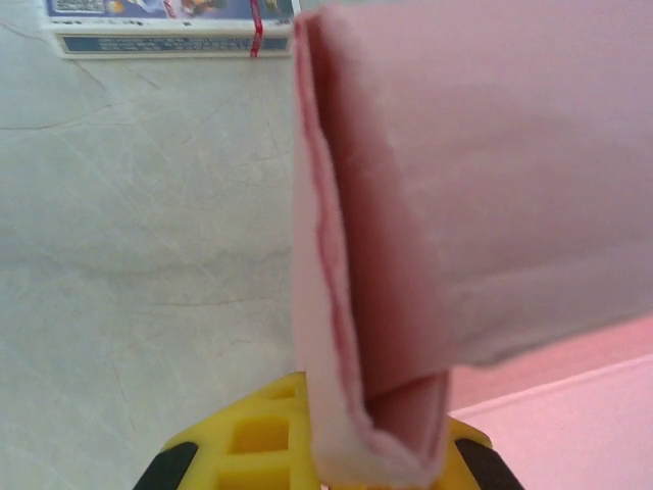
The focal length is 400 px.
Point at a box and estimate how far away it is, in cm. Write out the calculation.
Position in the image: (92, 30)
Endpoints: (44, 29), (292, 29)
Size in pixels = 292 - 44 = 248 px
True size ≈ 8.2 cm
Depth = focal length * true size / size in pixels = 400 * 8.2 / 248 = 13.2 cm
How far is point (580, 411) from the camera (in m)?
0.130
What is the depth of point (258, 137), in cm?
16.0
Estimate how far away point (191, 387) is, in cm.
13.9
